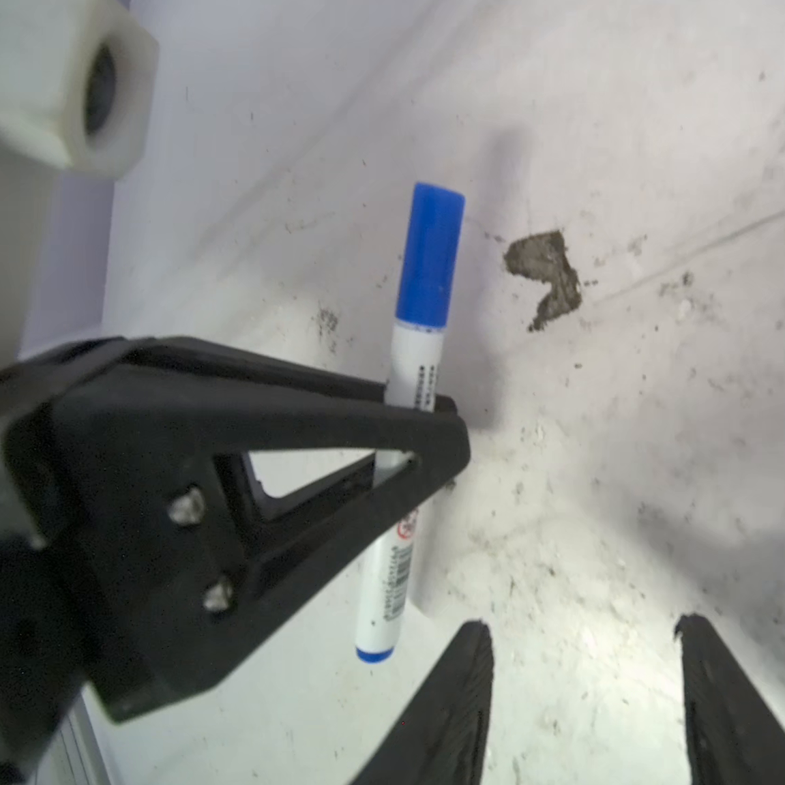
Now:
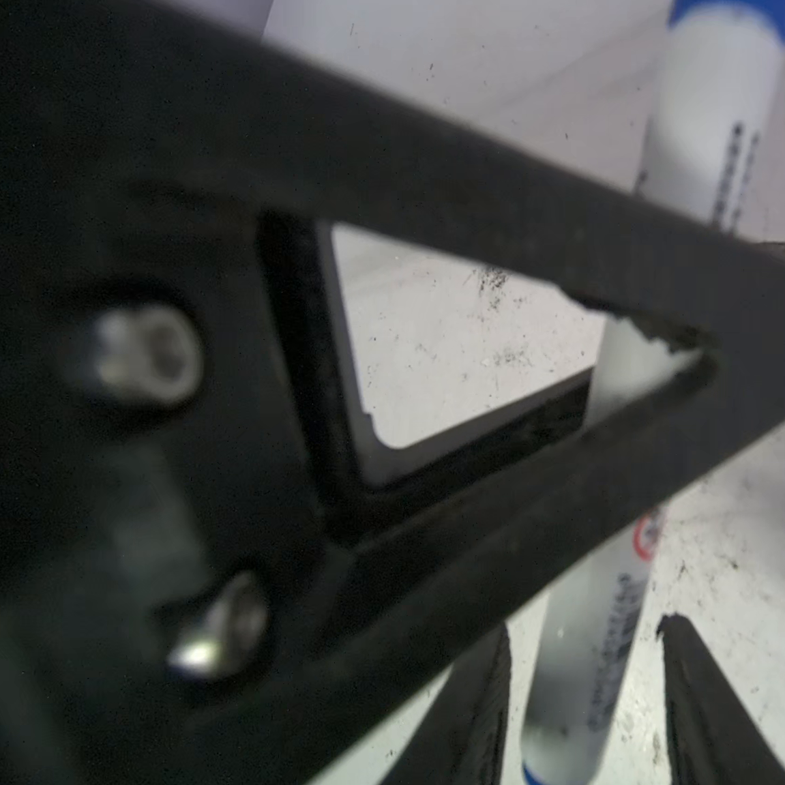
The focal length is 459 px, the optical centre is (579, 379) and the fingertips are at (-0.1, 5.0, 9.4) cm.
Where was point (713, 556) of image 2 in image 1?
[534, 566]
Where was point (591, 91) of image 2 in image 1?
[376, 112]
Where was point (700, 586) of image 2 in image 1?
[528, 599]
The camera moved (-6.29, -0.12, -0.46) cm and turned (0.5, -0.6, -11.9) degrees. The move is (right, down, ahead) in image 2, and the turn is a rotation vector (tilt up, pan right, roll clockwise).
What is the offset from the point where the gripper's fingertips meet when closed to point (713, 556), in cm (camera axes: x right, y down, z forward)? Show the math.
Same point in image 1: (534, 566)
Lens distortion: small
Without the rotation = (534, 566) rotated by (-0.5, 0.6, 11.9) degrees = (501, 558)
Parallax in x = 501 - 713 = -212 px
Pixels from centre = 501 - 579 = -78 px
Depth = (focal length * move right - pixels from centre * move ahead) / parallax = (459 * (-6.29) - (-78) * (-0.46)) / (-212) = (-2887.11 - 35.88) / (-212) = -2922.99 / (-212) = 13.8 cm
Right of the camera ≈ 4.0 cm
Down from the camera ≈ 5.0 cm
From the fingertips = (right, down, depth) - fingertips = (4.0, 5.0, 13.8) - (-0.1, 5.0, 9.4) = (4.1, 0.0, 4.4) cm
Would the fingertips close on that exact spot? no
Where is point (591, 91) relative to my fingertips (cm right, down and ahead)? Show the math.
Same point in image 1: (376, 112)
Lens distortion: small
Without the rotation = (376, 112) rotated by (-0.5, 0.6, 11.9) degrees = (441, 83)
Parallax in x = 441 - 591 = -150 px
Pixels from centre = 441 - 579 = -138 px
Depth = (focal length * move right - pixels from centre * move ahead) / parallax = (459 * (-6.29) - (-138) * (-0.46)) / (-150) = (-2887.11 - 63.48) / (-150) = -2950.59 / (-150) = 19.7 cm
Right of the camera ≈ 0.5 cm
Down from the camera ≈ -11.6 cm
From the fingertips = (right, down, depth) - fingertips = (0.5, -11.6, 19.7) - (-0.1, 5.0, 9.4) = (0.6, -16.6, 10.3) cm
Would the fingertips close on that exact spot? no
